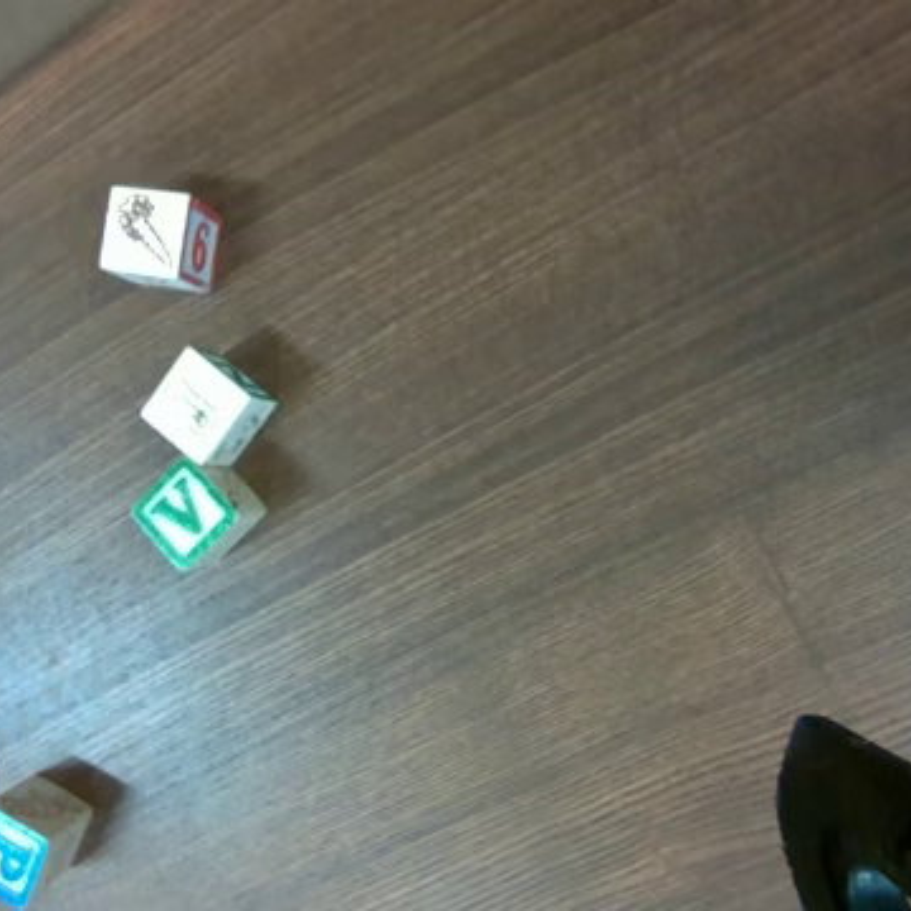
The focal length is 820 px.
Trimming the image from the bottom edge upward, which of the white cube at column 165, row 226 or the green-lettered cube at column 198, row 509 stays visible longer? The white cube
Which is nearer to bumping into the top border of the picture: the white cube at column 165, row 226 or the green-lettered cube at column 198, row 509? The white cube
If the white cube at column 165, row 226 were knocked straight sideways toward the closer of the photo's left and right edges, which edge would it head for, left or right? Left
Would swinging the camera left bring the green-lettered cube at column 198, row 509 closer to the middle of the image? Yes
